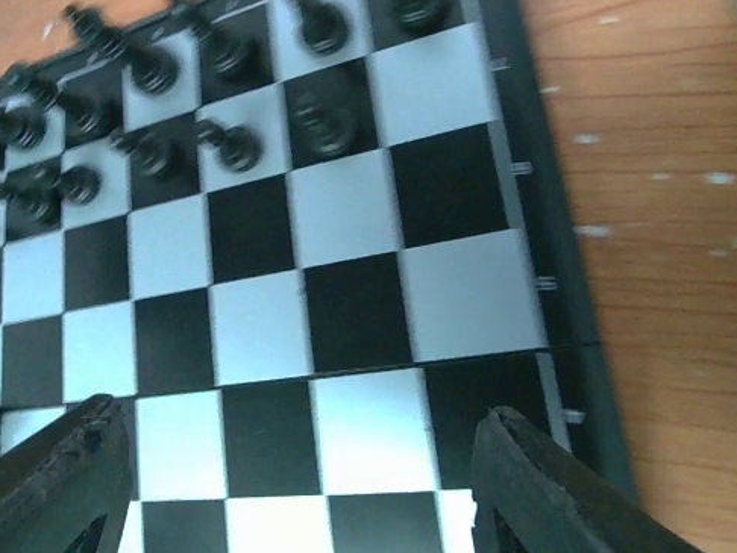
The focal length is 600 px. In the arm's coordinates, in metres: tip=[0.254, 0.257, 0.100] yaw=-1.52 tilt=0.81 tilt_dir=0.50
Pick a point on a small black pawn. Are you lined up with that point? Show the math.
Small black pawn: pixel (240, 149)
Going straight down, the gripper lands at: (421, 401)
Gap right in the image ~ -0.052 m
Gap up in the image ~ 0.076 m
Image right, in the arm's axes = (cos(yaw), sin(yaw)) = (cos(-1.52), sin(-1.52)) = (0.051, -0.999)
Image up, in the arm's axes = (-sin(yaw), cos(yaw)) = (0.999, 0.051)
Move = gap right * image right + gap up * image up = -0.052 * (0.051, -0.999) + 0.076 * (0.999, 0.051) = (0.073, 0.056) m
New position = tip + move = (0.254, 0.257) + (0.073, 0.056) = (0.327, 0.313) m
Length of the move = sqrt(0.073**2 + 0.056**2) = 0.092 m
Lined up (within 0.02 m)? 0.092 >= 0.02, so no
